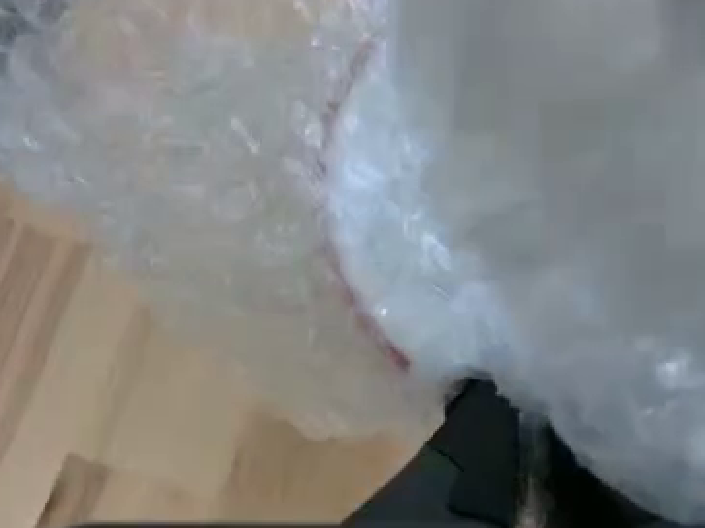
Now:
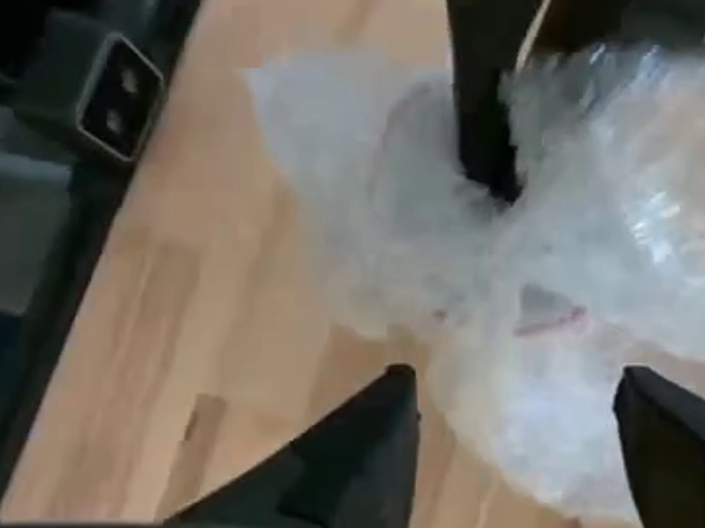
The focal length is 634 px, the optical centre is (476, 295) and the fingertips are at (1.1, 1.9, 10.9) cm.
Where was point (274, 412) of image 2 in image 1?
[179, 485]
